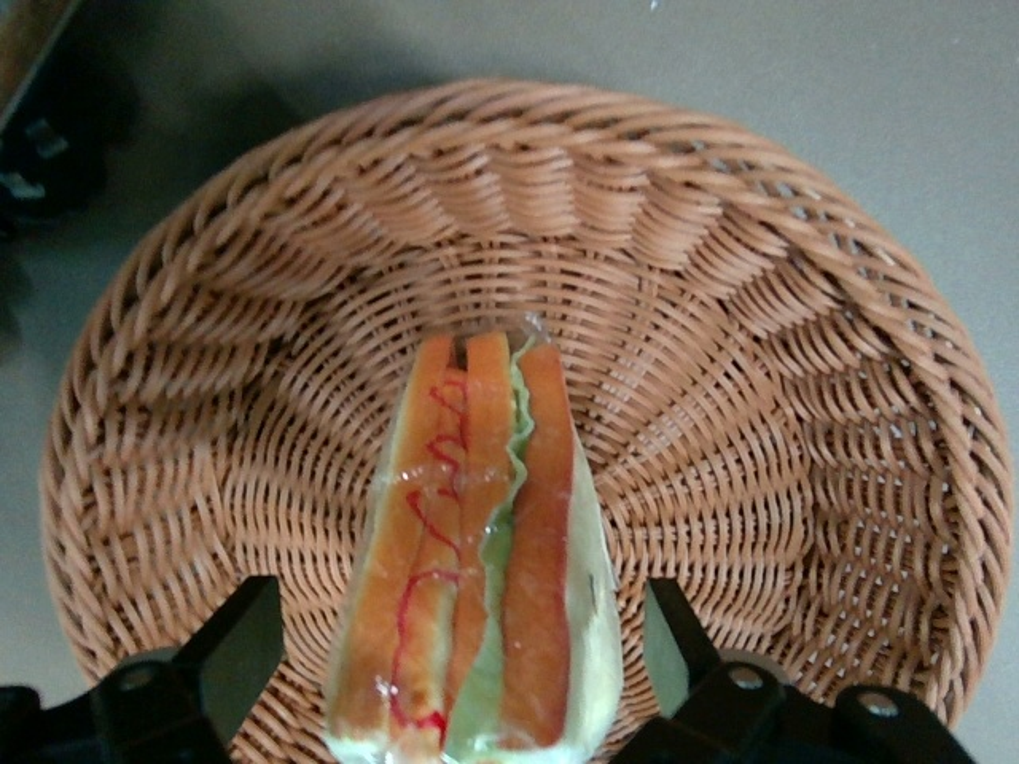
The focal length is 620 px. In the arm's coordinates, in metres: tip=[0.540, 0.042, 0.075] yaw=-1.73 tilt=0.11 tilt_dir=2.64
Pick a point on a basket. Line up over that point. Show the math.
Basket: pixel (787, 414)
Going straight down, the gripper lands at: (488, 472)
Offset right in the picture ≈ 0.105 m
Offset up in the picture ≈ 0.028 m
Picture right, in the arm's axes = (cos(yaw), sin(yaw)) = (cos(-1.73), sin(-1.73)) = (-0.159, -0.987)
Picture up, in the arm's axes = (-sin(yaw), cos(yaw)) = (0.987, -0.159)
Move = offset right * picture right + offset up * picture up = 0.105 * (-0.159, -0.987) + 0.028 * (0.987, -0.159) = (0.011, -0.108) m
Goal = tip + move = (0.540, 0.042) + (0.011, -0.108) = (0.551, -0.066) m
Length of the move = sqrt(0.011^2 + (-0.108)^2) = 0.109 m
Lined up before the move (within 0.02 m)? 0.109 >= 0.02, so no
